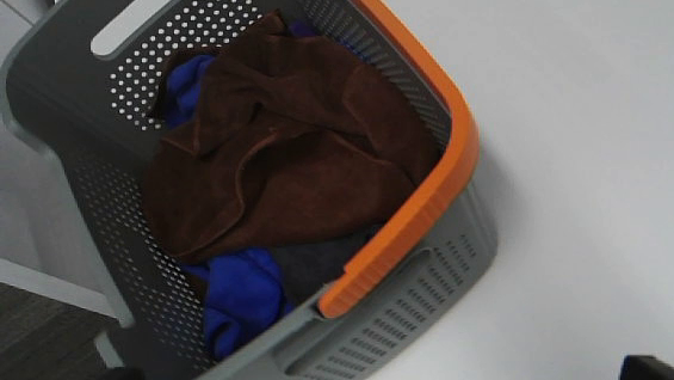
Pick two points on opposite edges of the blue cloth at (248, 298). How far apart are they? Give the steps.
True size ≈ 6.7 cm
Endpoints: (204, 312), (282, 289)
Apparent size = √((282 − 204)² + (312 − 289)²) = 81 px
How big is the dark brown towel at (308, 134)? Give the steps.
True size ≈ 19.5 cm
Endpoints: (231, 252), (358, 60)
Apparent size = √((358 − 231)² + (252 − 60)²) = 230 px
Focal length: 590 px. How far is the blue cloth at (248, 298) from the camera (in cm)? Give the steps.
Depth = focal length × true size ÷ apparent size = 590 × 6.7 ÷ 81 = 48.8 cm
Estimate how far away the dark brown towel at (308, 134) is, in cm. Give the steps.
Depth = focal length × true size ÷ apparent size = 590 × 19.5 ÷ 230 = 50.0 cm
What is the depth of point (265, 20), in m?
0.566
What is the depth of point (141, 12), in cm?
75.2
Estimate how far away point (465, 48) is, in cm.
57.6
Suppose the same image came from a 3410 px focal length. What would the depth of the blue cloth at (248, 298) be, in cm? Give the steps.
Depth = focal length × true size ÷ apparent size = 3410 × 6.7 ÷ 81 = 282.1 cm
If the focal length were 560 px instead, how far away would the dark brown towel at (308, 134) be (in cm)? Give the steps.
Depth = focal length × true size ÷ apparent size = 560 × 19.5 ÷ 230 = 47.5 cm
